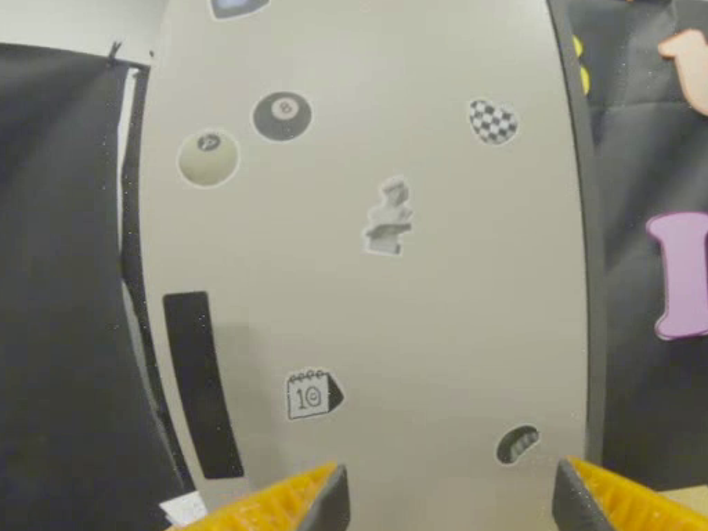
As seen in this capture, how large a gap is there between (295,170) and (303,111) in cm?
5.2

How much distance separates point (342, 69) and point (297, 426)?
303 mm

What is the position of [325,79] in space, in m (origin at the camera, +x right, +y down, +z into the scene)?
(-0.027, -0.159, 0.313)

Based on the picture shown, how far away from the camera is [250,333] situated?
30.1cm

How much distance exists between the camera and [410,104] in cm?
32.9

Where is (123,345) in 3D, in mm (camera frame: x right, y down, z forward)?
(-644, 227, 1119)

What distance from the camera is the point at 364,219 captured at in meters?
0.321

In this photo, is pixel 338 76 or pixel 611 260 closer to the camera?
pixel 338 76

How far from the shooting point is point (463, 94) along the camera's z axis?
338mm

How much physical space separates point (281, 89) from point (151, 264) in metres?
0.165

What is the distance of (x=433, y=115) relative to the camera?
1.091ft

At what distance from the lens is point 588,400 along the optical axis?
1.188 feet

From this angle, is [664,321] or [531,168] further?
[664,321]

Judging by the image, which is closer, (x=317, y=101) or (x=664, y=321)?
(x=317, y=101)

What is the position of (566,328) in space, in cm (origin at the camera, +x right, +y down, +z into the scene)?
(18.2, 6.1, 35.7)

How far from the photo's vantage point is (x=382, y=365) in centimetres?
32.4

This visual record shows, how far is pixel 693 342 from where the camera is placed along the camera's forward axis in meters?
0.784

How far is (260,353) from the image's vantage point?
30.3 cm

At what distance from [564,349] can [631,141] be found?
743 millimetres

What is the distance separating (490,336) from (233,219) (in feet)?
0.718

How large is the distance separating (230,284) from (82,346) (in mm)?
993
